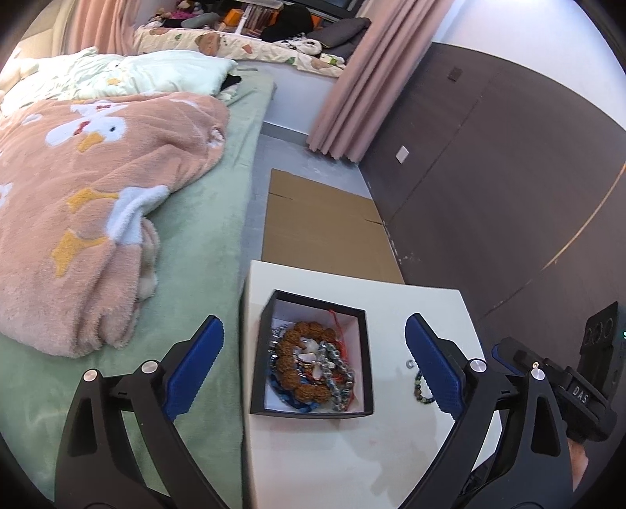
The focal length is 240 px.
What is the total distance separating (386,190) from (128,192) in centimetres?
140.7

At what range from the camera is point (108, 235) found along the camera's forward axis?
0.174 m

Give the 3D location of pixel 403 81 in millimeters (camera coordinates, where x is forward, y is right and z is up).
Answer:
(1210, 595, 1115)

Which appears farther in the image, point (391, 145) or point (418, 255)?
point (391, 145)

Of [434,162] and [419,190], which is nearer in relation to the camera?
[434,162]

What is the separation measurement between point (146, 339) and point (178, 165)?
0.894ft

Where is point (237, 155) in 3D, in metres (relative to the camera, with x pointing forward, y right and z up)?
(0.472, -0.162, 0.205)

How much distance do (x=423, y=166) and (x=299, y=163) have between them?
2.533 feet

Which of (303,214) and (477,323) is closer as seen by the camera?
(477,323)

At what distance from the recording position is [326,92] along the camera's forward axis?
54.68 inches

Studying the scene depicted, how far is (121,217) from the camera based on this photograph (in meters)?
0.192

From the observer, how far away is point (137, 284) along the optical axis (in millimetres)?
197

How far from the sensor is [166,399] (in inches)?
2.17

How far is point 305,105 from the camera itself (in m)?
1.455

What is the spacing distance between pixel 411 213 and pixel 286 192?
2.173 ft

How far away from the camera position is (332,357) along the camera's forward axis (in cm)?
23.4

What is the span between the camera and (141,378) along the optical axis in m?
0.057

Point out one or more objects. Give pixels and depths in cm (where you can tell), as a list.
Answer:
- brown bead bracelet [297,352]
- white table [332,462]
- pink blanket [90,204]
- dark bead bracelet [418,388]
- dark wall panel [488,176]: 74.5 cm
- black open box [363,345]: 23.3 cm
